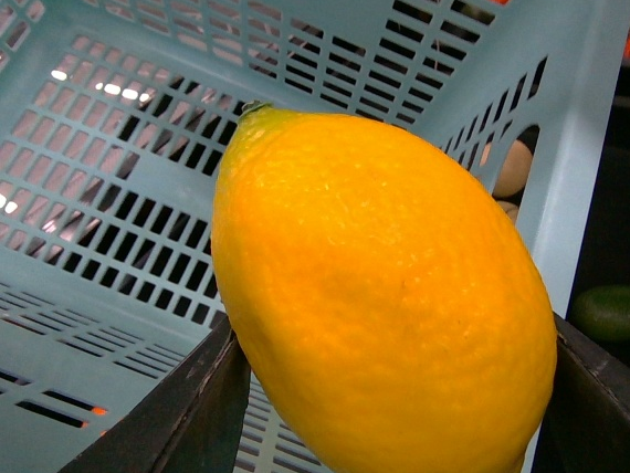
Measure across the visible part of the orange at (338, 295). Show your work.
True size ≈ 5.9 cm
Edge pixels: (221, 295), (546, 295)
Size in the image = 546 - 221 = 325 px
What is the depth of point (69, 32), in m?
0.328
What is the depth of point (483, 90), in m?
0.254
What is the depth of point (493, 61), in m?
0.244
